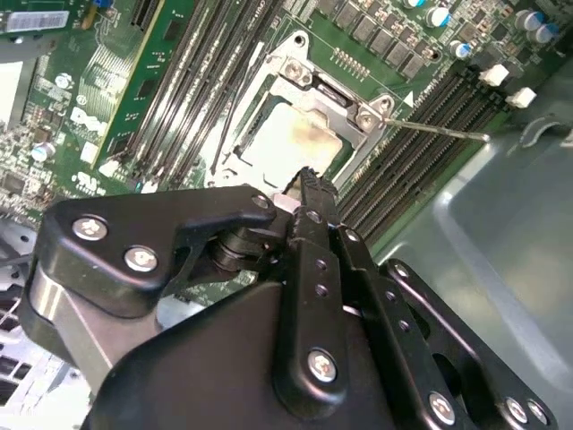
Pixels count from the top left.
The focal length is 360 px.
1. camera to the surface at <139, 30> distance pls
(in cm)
~17.2cm
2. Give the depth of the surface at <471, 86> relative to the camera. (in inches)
~7.1in
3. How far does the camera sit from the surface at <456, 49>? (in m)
~0.170m
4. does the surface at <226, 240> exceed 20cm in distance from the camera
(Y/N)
N
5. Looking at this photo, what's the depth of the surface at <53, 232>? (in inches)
~2.6in
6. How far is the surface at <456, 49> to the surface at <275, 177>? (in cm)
~11.2cm
